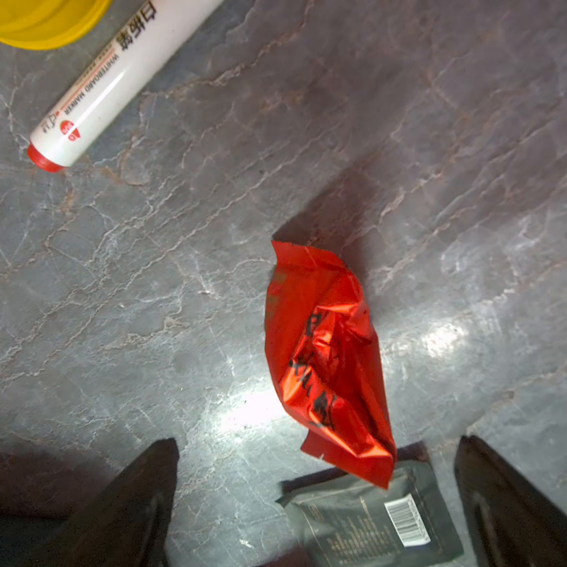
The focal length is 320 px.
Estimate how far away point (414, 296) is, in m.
0.150
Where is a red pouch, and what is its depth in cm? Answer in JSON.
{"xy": [325, 354], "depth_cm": 12.2}
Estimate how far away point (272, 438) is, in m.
0.181
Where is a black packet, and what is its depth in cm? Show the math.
Pixel: (374, 520)
Opposite edges: (300, 543), (446, 505)
Size in pixels = √((446 − 300)² + (543 − 505)²) = 151 px
Actual size ≈ 9.1 cm
Distance = focal length × actual size ÷ size in pixels = 320 × 9.1 ÷ 151 = 19.3 cm
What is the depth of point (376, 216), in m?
0.142
